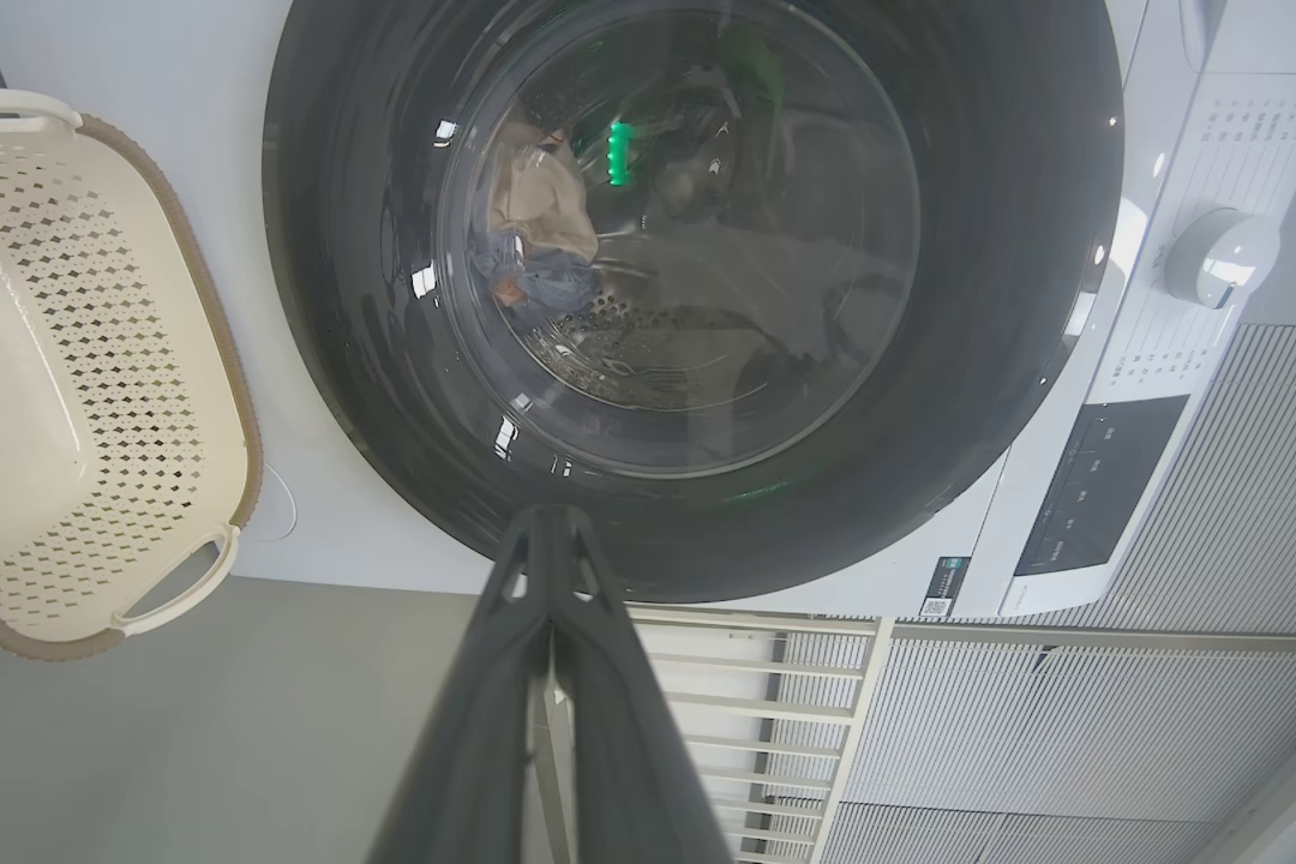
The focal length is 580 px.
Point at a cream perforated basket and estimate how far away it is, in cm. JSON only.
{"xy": [195, 289], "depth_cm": 40.1}
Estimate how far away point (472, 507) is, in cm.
40.3
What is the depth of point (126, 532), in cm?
40.7
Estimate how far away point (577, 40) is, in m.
0.322
